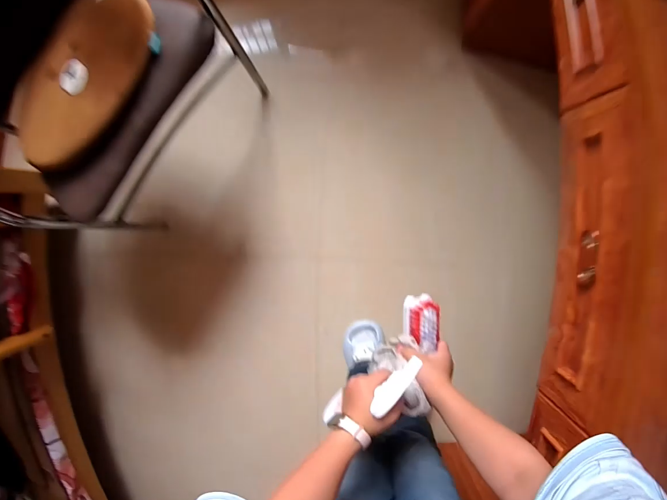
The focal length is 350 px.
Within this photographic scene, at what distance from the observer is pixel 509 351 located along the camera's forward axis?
0.917 m

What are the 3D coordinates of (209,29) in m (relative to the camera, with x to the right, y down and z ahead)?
(-0.263, -0.432, 0.569)

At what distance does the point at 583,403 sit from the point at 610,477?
6.17 inches

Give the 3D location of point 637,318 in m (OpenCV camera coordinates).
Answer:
(0.291, 0.060, 0.243)

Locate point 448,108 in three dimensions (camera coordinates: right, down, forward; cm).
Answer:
(32.1, -42.6, 94.6)

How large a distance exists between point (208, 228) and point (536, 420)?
1.002 metres

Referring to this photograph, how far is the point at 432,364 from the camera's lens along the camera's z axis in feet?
1.714

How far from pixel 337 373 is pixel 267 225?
1.639 ft

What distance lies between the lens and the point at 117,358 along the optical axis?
115.0 centimetres

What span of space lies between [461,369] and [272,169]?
83.0 cm

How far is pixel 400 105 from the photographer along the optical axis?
0.975m

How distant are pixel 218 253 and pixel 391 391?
2.600ft

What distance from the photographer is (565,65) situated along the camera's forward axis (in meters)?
0.378

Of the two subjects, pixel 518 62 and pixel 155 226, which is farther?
pixel 155 226

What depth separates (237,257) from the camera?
1056mm

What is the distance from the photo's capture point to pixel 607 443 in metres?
0.215

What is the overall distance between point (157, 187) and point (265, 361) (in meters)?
0.628

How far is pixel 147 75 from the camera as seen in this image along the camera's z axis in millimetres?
537

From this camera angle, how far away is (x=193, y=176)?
36.97 inches
